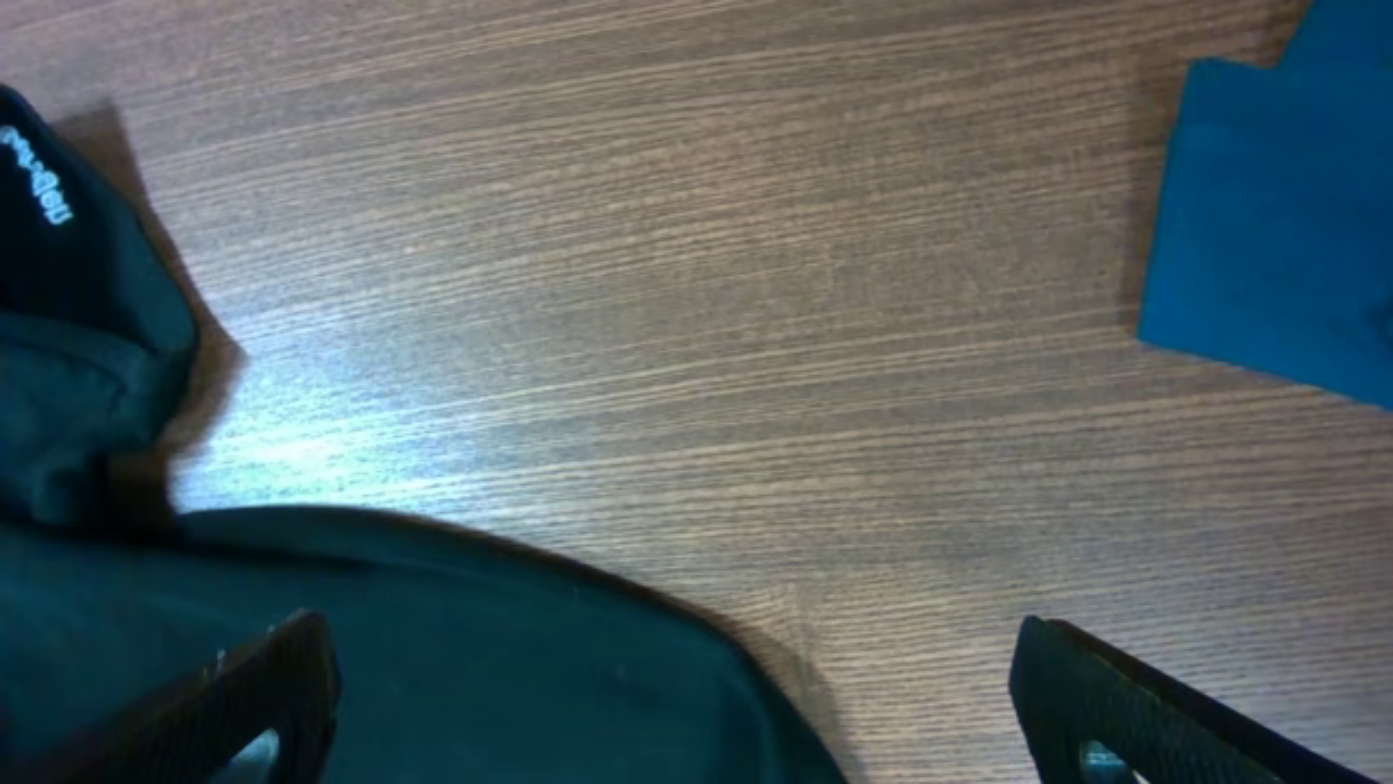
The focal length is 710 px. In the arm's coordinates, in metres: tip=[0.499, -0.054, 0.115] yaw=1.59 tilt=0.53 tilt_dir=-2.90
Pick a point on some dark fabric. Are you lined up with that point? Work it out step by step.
Dark fabric: at (1270, 275)
Spot straight below the gripper: (742, 537)
Offset right in the picture ≈ 0.145 m
Offset up in the picture ≈ 0.074 m
Picture right, in the arm's axes = (cos(yaw), sin(yaw)) = (cos(1.59), sin(1.59)) = (-0.019, 1.000)
Picture up, in the arm's axes = (-sin(yaw), cos(yaw)) = (-1.000, -0.019)
Move = offset right × picture right + offset up × picture up = 0.145 × (-0.019, 1.000) + 0.074 × (-1.000, -0.019) = (-0.077, 0.144) m
Goal = tip + move = (0.499, -0.054) + (-0.077, 0.144) = (0.422, 0.090) m
Distance to move = √((-0.077)² + 0.144²) = 0.163 m
Lined up (within 0.02 m)? 0.163 ≥ 0.02, so no
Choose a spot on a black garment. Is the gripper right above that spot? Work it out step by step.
Black garment: at (529, 676)
Spot straight below the gripper: (742, 537)
Offset right in the picture ≈ -0.068 m
Offset up in the picture ≈ -0.046 m
Picture right, in the arm's axes = (cos(yaw), sin(yaw)) = (cos(1.59), sin(1.59)) = (-0.019, 1.000)
Picture up, in the arm's axes = (-sin(yaw), cos(yaw)) = (-1.000, -0.019)
Move = offset right × picture right + offset up × picture up = -0.068 × (-0.019, 1.000) + (-0.046) × (-1.000, -0.019) = (0.047, -0.067) m
Goal = tip + move = (0.499, -0.054) + (0.047, -0.067) = (0.546, -0.121) m
Distance to move = √(0.047² + (-0.067)²) = 0.082 m
Lined up (within 0.02 m)? 0.082 ≥ 0.02, so no
